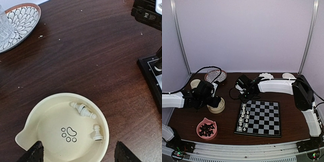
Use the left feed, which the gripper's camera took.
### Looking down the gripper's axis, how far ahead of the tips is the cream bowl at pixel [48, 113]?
10.5 centimeters

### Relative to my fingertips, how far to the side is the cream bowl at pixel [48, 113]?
left 5.2 centimeters

